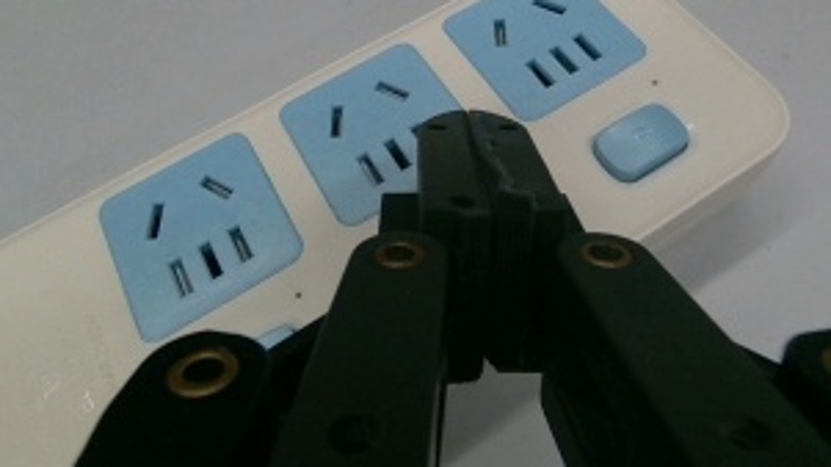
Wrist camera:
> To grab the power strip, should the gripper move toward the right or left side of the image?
left
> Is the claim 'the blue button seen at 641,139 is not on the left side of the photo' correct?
yes
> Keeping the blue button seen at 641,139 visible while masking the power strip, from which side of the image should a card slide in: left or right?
left
